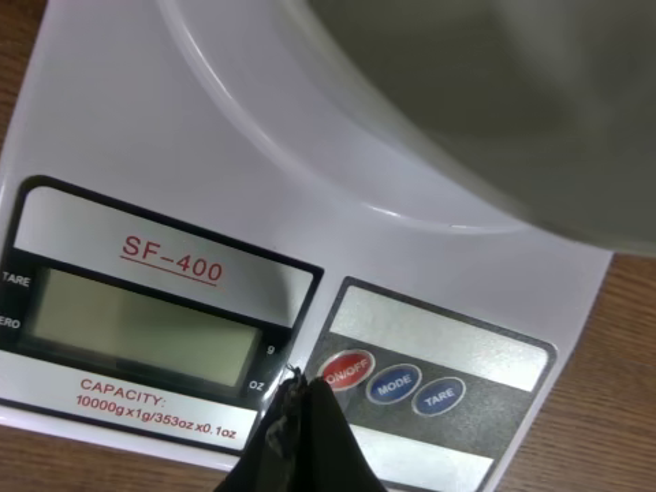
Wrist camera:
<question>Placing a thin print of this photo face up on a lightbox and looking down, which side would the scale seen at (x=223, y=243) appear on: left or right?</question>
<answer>left</answer>
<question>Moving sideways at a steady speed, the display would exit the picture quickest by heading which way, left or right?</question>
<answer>left</answer>
